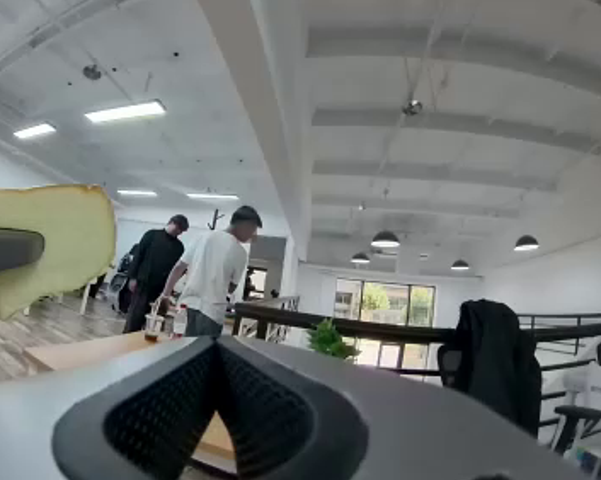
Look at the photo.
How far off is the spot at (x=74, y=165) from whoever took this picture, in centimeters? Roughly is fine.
Roughly 468 cm.
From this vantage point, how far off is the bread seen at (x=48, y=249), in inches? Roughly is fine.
I'd say 6 in.
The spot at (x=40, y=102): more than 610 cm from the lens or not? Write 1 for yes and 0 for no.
0
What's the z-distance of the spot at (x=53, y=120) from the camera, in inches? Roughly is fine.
Maybe 130 in.
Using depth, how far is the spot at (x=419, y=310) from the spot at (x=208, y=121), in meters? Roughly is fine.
roughly 7.81 m
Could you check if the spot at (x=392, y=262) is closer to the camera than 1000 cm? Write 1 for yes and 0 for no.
1
